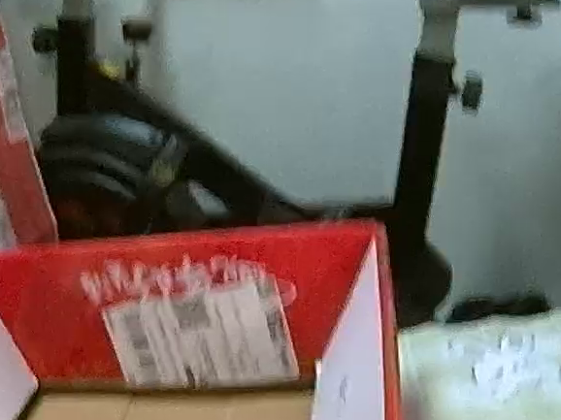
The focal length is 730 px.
from the camera's view, the red cardboard box located at (44,364) is, relative to the white shipping label located at (226,333), on the left.
Since the exercise bike located at (124,167) won't move, the white shipping label located at (226,333) must go to the left in the image to meet it.
the depth move for the exercise bike located at (124,167) to reach the white shipping label located at (226,333), relative to the camera, is closer
Vertical direction of the exercise bike located at (124,167) from the red cardboard box located at (44,364) in the frame: up
Toward the exercise bike located at (124,167), the white shipping label located at (226,333) must move in the image in this vertical direction: up.
